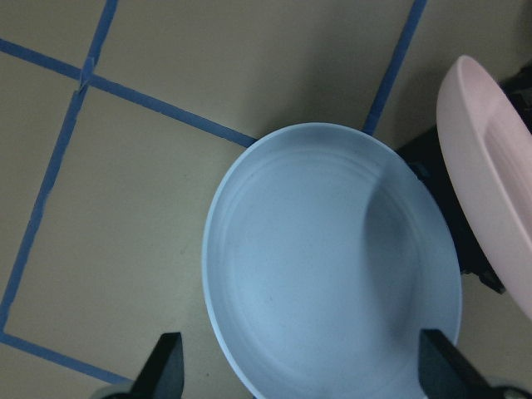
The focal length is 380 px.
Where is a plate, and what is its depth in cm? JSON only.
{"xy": [329, 257], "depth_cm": 30.9}
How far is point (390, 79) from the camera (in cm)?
31.1
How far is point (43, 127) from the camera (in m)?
0.305
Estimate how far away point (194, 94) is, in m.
0.305
